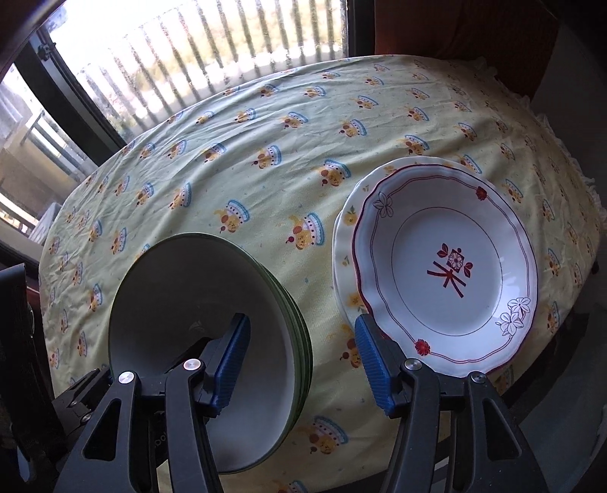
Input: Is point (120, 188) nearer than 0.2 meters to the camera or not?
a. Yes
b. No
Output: b.
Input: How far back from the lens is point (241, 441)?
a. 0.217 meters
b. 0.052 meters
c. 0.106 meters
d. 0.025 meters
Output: c.
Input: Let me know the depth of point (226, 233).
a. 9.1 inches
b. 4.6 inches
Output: a.
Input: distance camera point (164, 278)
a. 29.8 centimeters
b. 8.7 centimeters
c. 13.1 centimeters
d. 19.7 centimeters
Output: c.
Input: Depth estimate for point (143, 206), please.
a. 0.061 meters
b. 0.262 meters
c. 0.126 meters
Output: b.
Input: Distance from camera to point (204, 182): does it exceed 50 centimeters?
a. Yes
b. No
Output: b.
